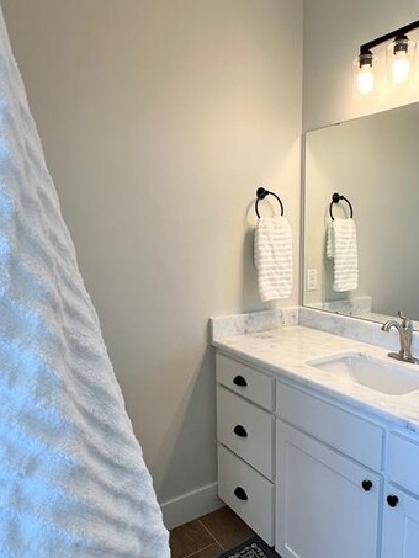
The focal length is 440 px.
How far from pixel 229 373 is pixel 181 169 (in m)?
0.87

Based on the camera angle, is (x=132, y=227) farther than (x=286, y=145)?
No

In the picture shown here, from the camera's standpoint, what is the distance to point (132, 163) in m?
1.73

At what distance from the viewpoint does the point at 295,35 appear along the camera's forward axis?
2.06 m

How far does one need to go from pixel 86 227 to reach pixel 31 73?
0.52 m

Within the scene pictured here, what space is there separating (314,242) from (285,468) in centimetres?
106

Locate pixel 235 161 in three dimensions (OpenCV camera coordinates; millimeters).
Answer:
(129, -506, 1948)

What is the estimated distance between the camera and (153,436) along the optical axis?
1883 millimetres

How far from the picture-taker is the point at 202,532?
1.90 meters

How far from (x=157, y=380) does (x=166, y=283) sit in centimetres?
41

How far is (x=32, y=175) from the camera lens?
43 cm

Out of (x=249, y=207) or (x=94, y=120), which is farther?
(x=249, y=207)

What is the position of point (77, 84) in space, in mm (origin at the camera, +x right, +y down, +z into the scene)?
(-445, -669, 1631)

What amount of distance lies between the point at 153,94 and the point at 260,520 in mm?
1738

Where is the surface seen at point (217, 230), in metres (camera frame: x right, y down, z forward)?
(0.05, -0.20, 1.93)

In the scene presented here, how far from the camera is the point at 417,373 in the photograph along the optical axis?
149 cm

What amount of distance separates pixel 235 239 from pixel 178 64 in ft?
2.39

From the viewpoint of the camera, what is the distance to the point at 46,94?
1590 mm

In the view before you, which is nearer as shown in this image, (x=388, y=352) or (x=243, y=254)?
(x=388, y=352)

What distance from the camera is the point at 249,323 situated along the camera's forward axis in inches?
79.9

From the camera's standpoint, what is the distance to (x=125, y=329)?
5.86 feet
